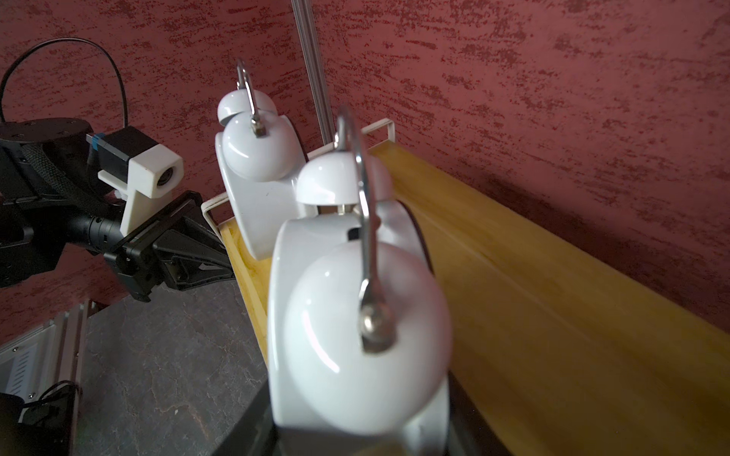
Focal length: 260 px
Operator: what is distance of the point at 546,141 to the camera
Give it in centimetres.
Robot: Approximately 32.1 centimetres.
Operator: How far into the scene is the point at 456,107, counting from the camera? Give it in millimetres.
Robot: Approximately 402 millimetres.
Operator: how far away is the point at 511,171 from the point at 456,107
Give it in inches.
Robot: Approximately 4.9 inches.
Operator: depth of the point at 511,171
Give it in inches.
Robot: Approximately 14.9 inches.
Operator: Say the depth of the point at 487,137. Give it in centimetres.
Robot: Approximately 38.3 centimetres.
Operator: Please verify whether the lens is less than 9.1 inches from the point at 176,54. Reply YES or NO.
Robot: NO.
